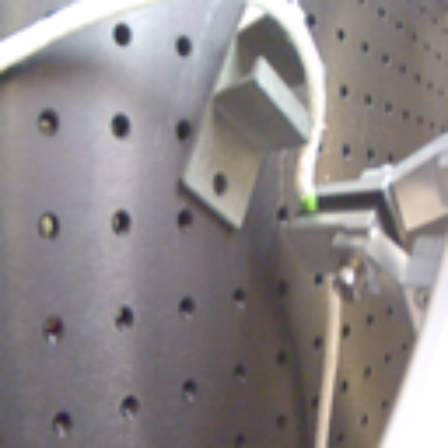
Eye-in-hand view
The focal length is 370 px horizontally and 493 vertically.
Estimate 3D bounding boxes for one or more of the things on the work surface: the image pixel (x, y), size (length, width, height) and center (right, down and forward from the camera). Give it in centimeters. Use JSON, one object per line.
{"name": "gray metal bracket", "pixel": [253, 110], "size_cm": [5.3, 3.0, 2.9], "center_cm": [1.1, -2.8, 13.5]}

